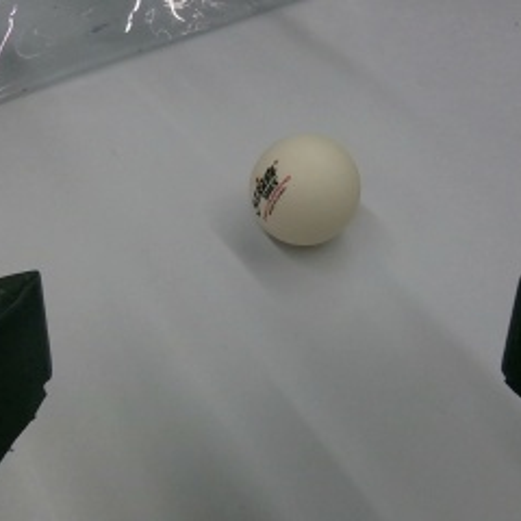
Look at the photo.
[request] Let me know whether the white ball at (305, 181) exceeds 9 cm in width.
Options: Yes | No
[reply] No
